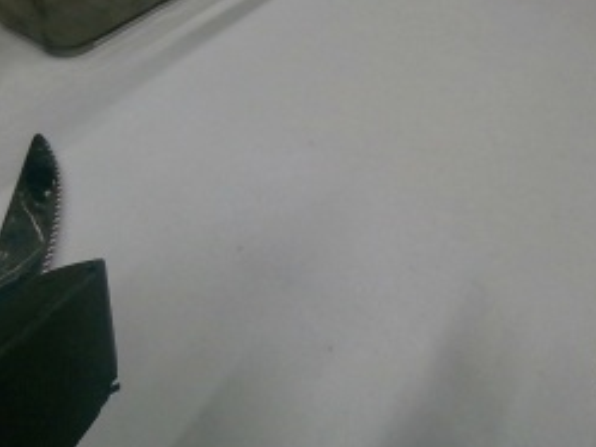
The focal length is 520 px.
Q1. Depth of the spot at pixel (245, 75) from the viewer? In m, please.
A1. Roughly 0.203 m

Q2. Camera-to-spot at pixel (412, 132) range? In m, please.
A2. Roughly 0.193 m

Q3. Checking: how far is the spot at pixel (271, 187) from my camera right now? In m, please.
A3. Roughly 0.168 m

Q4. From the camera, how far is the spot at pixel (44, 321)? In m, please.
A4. Roughly 0.070 m

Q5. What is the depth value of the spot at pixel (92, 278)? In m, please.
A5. Roughly 0.083 m

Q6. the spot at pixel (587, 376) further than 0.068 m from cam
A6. Yes

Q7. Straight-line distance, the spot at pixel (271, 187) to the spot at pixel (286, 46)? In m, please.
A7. Roughly 0.080 m

